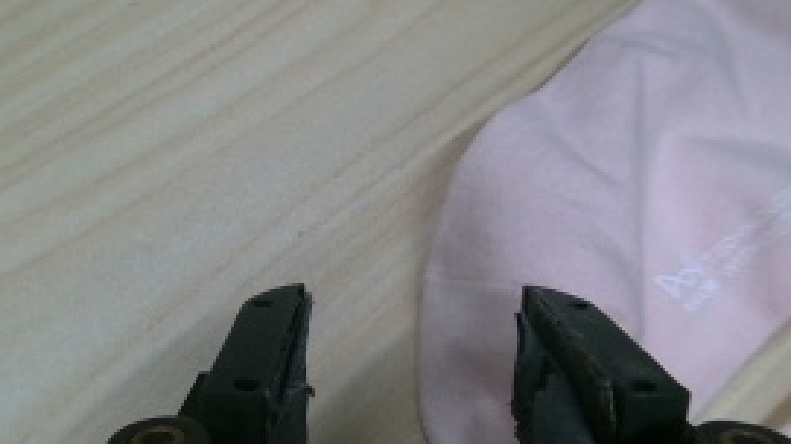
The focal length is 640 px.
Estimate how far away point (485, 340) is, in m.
0.127
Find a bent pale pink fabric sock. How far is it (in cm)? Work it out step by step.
Position in the image: (751, 124)
Edge pixels: (564, 72), (772, 328)
Span in the image = sqrt((772 - 564)**2 + (328 - 72)**2) = 330 px
Actual span ~ 7.5 cm
Depth = focal length * actual span / span in the image = 640 * 7.5 / 330 = 14.5 cm
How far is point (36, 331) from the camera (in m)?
0.123
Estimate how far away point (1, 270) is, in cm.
12.5
